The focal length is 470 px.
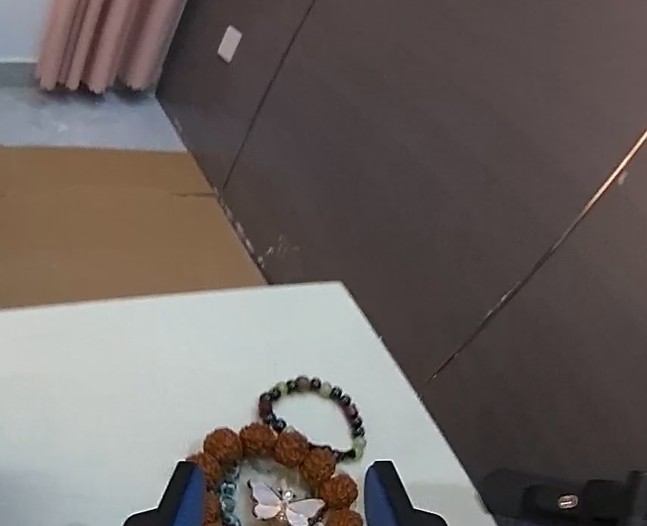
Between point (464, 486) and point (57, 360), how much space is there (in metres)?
0.26

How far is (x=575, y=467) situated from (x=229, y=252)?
840mm

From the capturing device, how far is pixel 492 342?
642 mm

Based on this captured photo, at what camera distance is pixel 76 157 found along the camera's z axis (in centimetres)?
110.0

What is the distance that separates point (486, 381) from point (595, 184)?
0.32m

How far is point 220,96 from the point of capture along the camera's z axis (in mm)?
1218

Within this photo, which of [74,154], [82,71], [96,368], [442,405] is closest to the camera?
[96,368]

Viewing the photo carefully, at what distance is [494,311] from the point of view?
64.4cm

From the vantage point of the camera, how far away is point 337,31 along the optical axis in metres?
0.88

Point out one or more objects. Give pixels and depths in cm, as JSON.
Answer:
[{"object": "butterfly pendant", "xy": [285, 502], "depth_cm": 20.1}]

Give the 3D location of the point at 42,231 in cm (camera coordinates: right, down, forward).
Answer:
(-58.0, -8.9, 85.4)

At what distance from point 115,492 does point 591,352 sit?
56.8 centimetres

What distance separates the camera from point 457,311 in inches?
27.15

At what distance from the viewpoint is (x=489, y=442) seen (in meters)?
0.63

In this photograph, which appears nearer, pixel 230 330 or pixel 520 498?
pixel 520 498

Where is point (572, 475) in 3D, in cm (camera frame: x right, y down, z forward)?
(35.3, 27.2, 52.9)

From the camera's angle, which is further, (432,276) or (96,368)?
(432,276)

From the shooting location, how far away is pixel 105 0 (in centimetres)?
114.8
